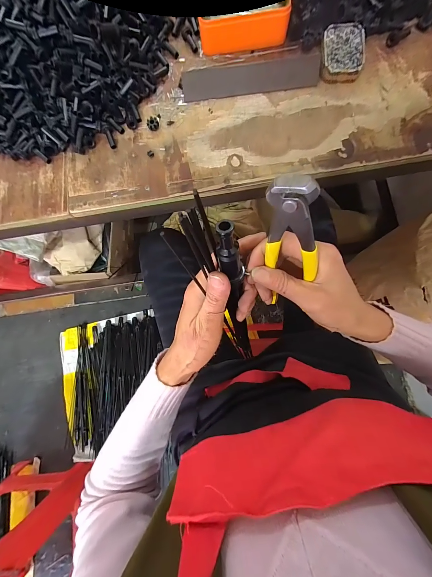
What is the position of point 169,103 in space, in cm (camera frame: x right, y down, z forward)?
(-7.9, -31.2, 41.7)

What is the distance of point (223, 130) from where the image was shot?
40.4cm

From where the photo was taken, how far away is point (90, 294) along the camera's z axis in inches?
43.68

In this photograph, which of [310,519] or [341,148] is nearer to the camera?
[310,519]

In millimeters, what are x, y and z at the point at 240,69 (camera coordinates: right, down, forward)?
(39, -350, 397)

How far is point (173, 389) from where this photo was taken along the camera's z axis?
0.865 feet

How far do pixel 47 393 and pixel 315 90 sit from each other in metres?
1.382

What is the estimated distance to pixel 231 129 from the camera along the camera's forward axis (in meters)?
0.404

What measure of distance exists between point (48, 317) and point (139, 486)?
3.535 feet

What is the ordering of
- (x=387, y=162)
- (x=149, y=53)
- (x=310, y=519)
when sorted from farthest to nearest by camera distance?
(x=149, y=53) > (x=387, y=162) > (x=310, y=519)

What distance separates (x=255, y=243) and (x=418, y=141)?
34.8 cm

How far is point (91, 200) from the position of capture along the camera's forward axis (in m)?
0.398

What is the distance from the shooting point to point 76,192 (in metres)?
0.403

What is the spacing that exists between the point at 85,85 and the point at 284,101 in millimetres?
316

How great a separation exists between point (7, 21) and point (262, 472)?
67.0 centimetres

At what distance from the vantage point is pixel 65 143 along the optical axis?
0.402 meters

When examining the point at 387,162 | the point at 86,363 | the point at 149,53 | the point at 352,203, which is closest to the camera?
the point at 387,162

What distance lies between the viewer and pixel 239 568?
0.160 m

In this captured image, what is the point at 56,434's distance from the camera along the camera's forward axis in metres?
1.064

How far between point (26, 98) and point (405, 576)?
671 millimetres

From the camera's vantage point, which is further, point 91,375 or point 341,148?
point 91,375

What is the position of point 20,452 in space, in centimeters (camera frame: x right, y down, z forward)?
(-81.4, 68.3, 103.1)

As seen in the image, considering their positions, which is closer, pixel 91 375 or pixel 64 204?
pixel 64 204
